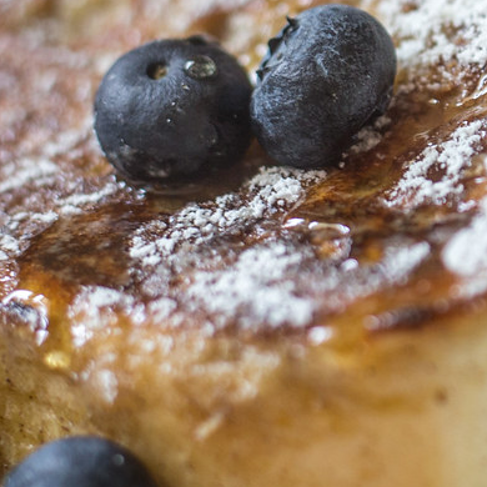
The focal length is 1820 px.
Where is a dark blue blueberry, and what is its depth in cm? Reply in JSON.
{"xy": [321, 85], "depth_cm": 15.3}
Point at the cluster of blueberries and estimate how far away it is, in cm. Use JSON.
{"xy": [222, 104], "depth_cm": 15.8}
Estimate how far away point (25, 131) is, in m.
0.181
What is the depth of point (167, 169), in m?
0.158
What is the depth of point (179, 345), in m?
0.142
